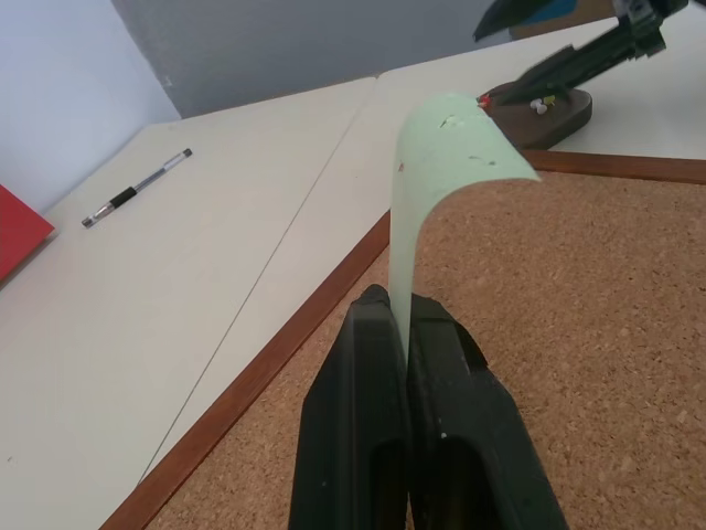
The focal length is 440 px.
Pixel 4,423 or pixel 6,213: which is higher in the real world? pixel 6,213
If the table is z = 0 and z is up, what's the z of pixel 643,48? 60 millimetres
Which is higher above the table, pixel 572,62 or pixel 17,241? pixel 572,62
